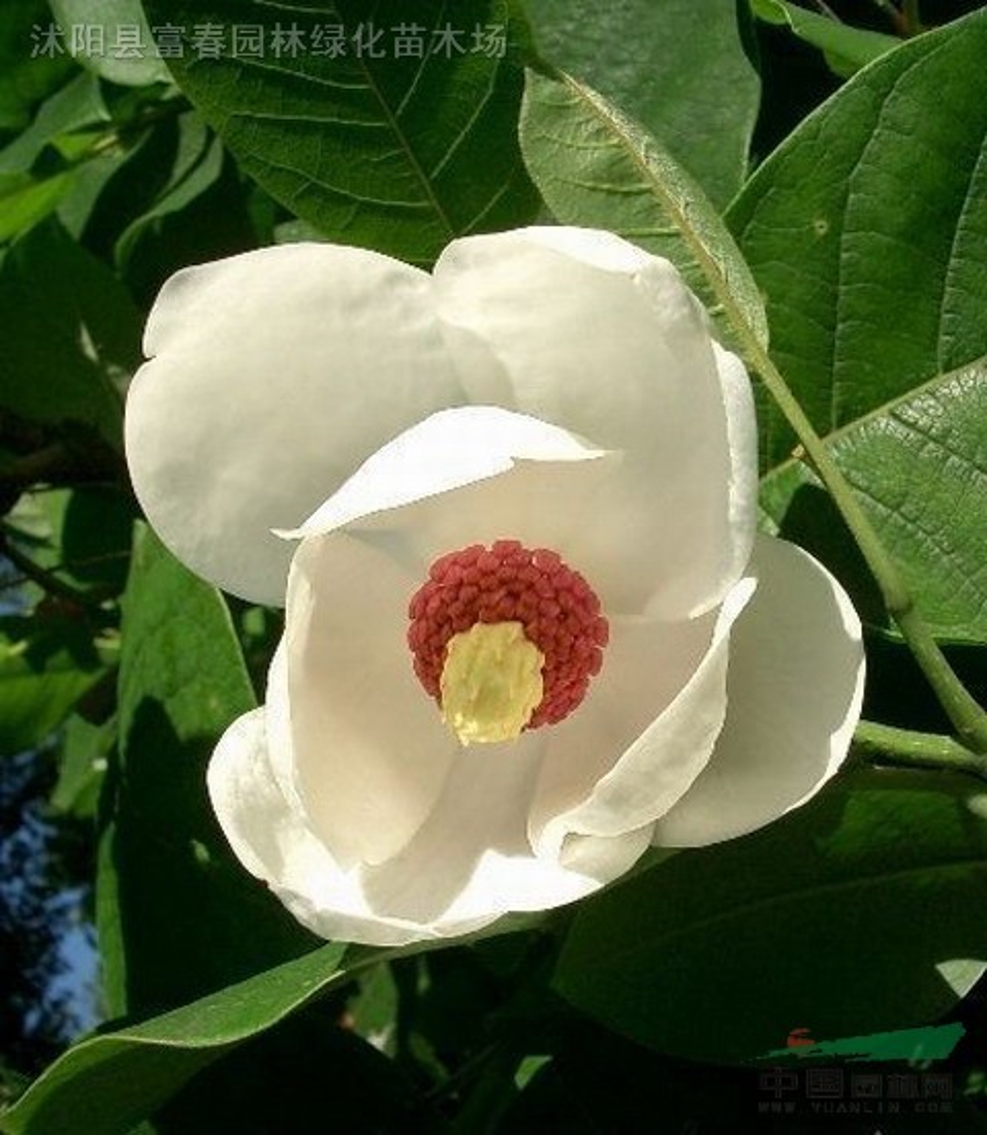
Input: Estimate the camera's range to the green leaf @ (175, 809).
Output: It's roughly 432 mm from the lens.
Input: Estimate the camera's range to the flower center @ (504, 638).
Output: It's roughly 358 mm from the lens.
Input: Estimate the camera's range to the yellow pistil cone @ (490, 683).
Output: It's roughly 348 mm from the lens.
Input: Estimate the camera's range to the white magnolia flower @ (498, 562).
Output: It's roughly 356 mm from the lens.
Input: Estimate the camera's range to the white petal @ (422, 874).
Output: It's roughly 341 mm from the lens.
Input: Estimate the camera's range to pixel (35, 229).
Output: It's roughly 534 mm from the lens.
